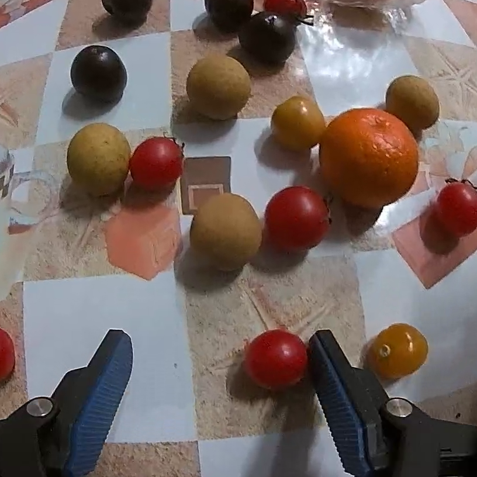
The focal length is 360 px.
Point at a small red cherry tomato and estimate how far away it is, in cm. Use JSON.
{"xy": [276, 360], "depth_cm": 10.6}
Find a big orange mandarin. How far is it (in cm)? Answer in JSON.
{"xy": [369, 157], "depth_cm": 11.1}
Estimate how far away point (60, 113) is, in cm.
15.2
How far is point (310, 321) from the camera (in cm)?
12.6
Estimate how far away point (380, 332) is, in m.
0.119
